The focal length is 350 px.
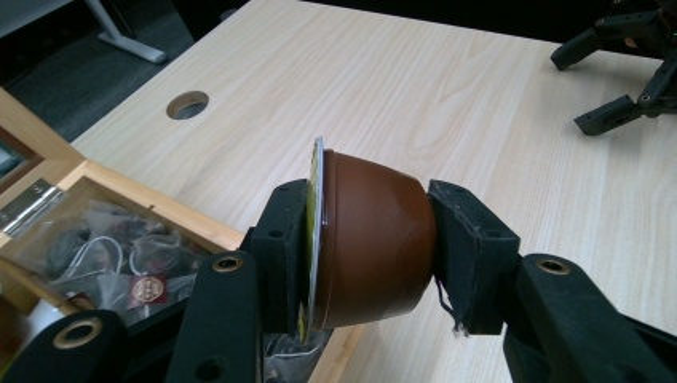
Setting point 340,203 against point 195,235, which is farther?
point 195,235

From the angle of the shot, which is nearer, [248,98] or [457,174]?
[457,174]

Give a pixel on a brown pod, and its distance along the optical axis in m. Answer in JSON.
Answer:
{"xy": [371, 240], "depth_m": 0.083}

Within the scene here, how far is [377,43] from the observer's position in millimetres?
432

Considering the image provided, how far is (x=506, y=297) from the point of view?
0.239 feet

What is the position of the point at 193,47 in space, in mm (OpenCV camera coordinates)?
(-199, -199, 474)

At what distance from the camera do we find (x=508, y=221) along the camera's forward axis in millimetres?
268

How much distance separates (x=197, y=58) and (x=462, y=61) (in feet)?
1.101

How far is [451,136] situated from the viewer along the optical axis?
327 mm

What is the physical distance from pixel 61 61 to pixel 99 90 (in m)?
0.476

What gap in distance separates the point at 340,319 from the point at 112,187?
21.4cm

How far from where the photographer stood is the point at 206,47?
0.471 metres

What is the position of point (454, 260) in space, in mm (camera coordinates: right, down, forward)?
(28, 17, 83)

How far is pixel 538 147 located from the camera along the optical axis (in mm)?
309

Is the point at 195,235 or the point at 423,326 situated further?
the point at 423,326

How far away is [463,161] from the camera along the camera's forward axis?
0.307m

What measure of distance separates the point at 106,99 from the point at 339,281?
79.16 inches

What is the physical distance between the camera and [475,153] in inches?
12.27
